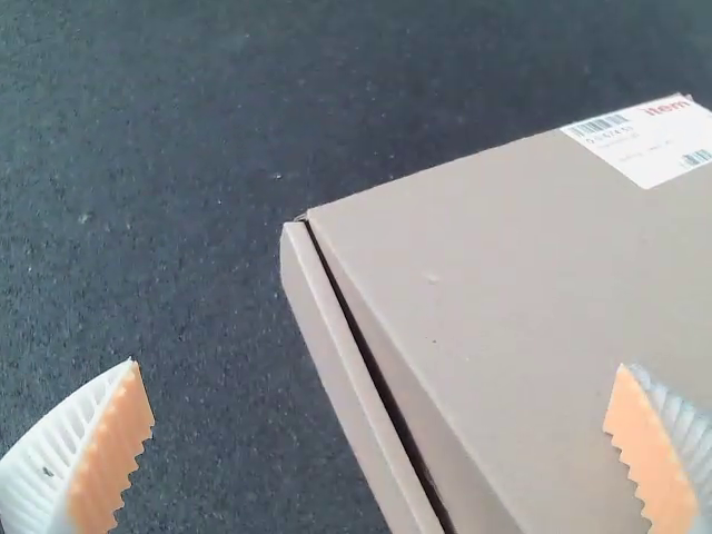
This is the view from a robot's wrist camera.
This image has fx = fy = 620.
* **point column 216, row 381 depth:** 9.7 in
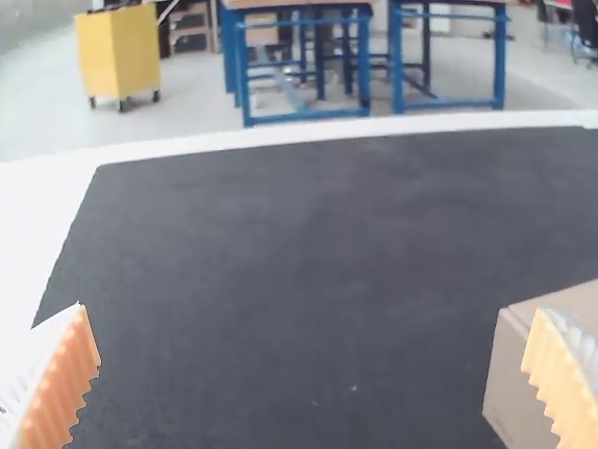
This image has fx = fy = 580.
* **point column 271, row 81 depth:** 181.1 in
